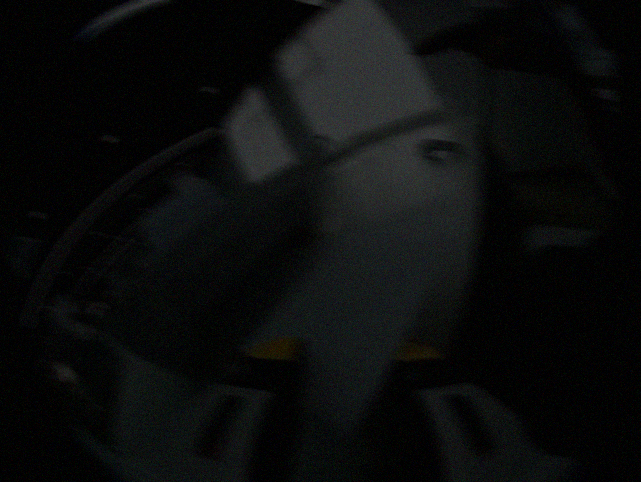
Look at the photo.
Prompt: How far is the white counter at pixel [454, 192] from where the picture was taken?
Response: 30.5 cm

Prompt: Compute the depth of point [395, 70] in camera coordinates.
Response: 154.1 cm

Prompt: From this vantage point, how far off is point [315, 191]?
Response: 34.3 cm

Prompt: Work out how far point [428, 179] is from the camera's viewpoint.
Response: 41.0 cm

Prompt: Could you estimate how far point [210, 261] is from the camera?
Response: 23.5 cm

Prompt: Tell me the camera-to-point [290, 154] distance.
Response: 313.1 cm

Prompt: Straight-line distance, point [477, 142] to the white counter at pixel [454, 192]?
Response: 36.5 cm

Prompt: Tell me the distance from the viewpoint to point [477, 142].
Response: 48.3 cm

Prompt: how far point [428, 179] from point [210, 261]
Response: 42.7 cm

